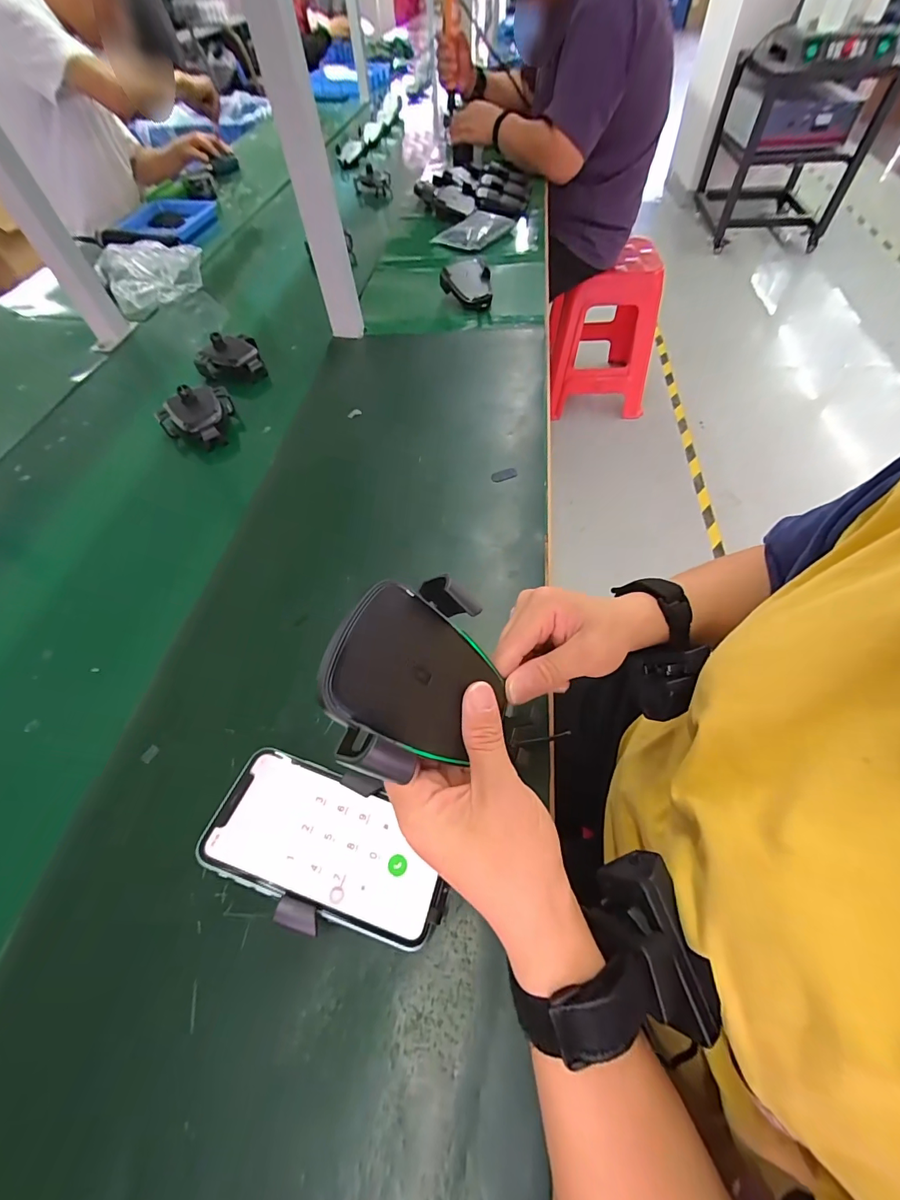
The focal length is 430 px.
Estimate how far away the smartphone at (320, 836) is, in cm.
27.7
